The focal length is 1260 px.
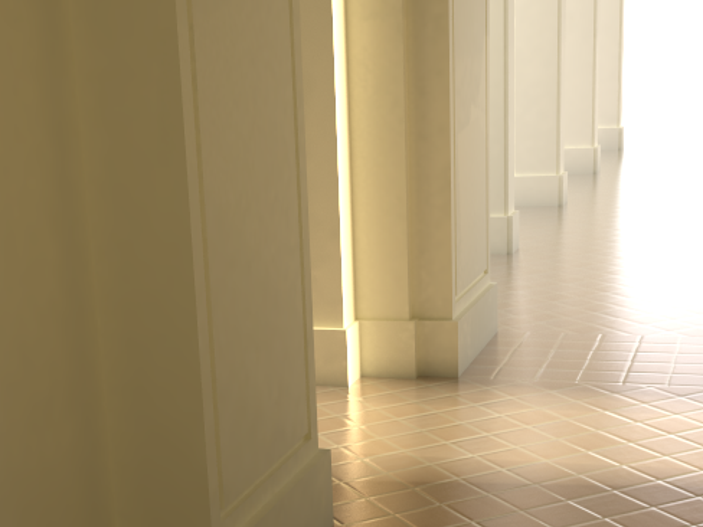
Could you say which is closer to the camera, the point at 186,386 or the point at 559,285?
the point at 186,386

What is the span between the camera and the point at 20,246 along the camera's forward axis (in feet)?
15.0

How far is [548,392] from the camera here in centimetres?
895

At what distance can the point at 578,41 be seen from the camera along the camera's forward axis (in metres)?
21.5

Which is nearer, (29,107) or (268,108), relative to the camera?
(29,107)

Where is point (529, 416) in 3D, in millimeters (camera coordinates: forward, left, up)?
(8392, -1156, -1011)

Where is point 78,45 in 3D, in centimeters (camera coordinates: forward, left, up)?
(494, 106, 85)

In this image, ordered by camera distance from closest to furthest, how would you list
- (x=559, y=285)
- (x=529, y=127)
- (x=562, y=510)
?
(x=562, y=510) → (x=559, y=285) → (x=529, y=127)

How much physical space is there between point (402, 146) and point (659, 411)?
8.33ft

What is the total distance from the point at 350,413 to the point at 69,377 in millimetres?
3881

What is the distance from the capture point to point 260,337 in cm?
566

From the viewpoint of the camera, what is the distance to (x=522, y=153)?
1815cm

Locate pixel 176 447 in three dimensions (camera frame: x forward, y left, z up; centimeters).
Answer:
(513, 72, -76)

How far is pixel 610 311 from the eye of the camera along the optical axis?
449 inches

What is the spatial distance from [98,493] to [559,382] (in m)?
4.78

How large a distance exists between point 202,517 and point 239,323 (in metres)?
0.86

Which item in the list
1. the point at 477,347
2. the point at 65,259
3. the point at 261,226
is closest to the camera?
the point at 65,259

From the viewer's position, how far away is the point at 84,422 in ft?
16.5

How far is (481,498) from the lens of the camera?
6.92 metres

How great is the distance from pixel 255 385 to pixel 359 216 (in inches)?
153

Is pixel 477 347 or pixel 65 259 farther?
pixel 477 347

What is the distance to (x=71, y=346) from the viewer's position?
4921 millimetres

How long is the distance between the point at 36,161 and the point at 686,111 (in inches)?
1227
